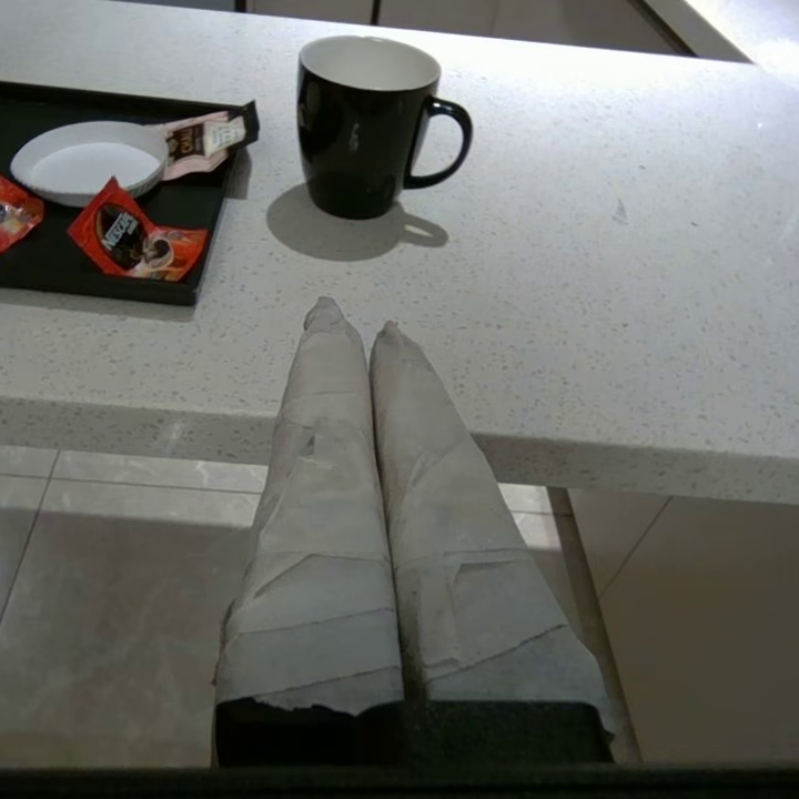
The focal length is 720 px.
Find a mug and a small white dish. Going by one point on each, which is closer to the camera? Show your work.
Mug: at (387, 101), depth ≈ 39.7 cm
Small white dish: at (67, 162), depth ≈ 45.3 cm
Comparison: 39.7 < 45.3
Closer: mug
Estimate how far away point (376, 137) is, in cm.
41.4
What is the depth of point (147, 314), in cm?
37.4
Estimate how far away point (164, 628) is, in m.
1.146
